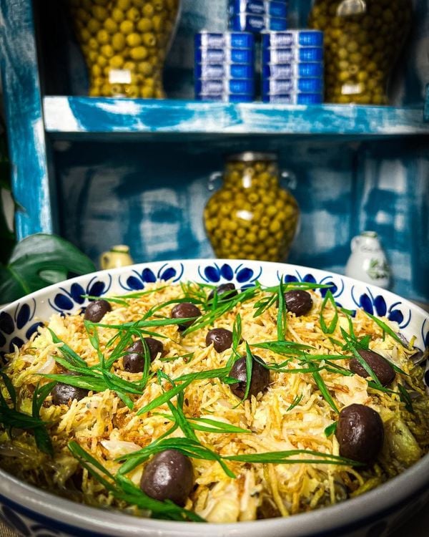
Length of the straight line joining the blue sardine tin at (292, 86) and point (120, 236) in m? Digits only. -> 0.438
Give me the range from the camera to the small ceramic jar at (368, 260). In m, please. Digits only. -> 1.256
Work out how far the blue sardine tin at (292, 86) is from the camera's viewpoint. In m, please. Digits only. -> 1.153
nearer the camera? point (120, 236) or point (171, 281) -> point (171, 281)
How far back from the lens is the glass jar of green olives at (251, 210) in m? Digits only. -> 1.174
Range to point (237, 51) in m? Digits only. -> 1.136
